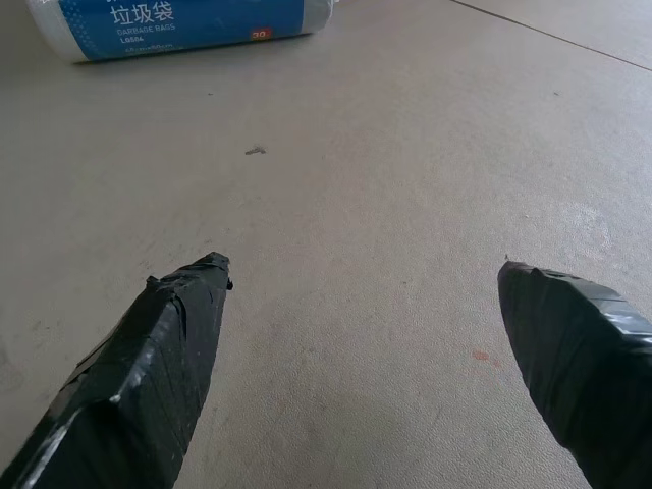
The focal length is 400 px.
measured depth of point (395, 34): 25 centimeters
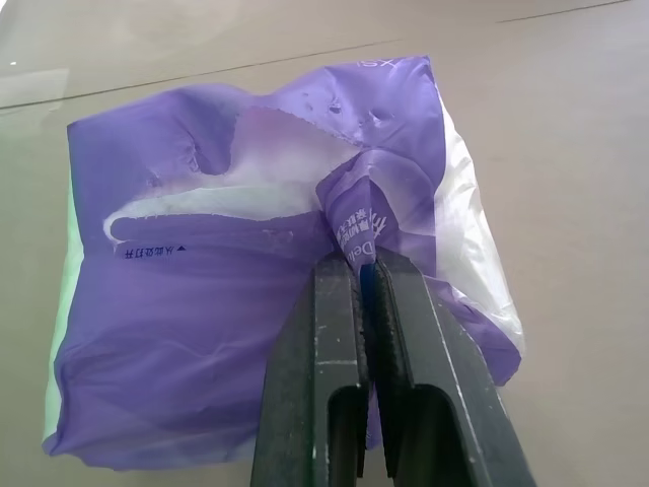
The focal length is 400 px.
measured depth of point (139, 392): 9 centimeters
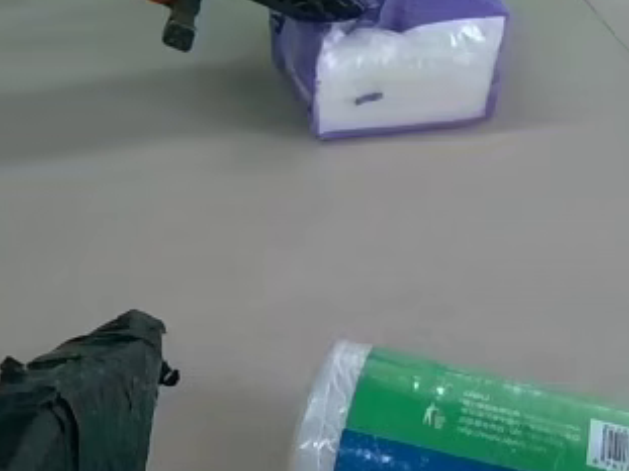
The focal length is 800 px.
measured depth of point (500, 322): 30 centimeters
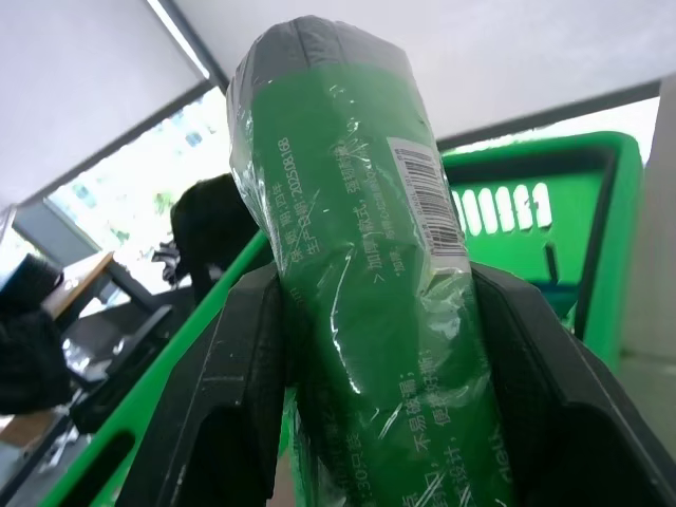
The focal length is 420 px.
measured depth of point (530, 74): 63 centimeters
